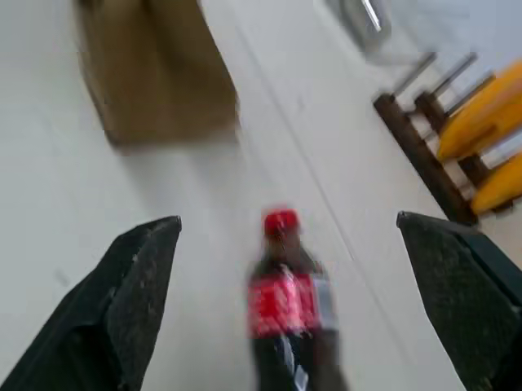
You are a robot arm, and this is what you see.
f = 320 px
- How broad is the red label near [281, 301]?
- about 38 millimetres
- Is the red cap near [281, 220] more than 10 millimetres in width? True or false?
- true
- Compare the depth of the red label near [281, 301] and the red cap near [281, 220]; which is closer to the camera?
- the red label
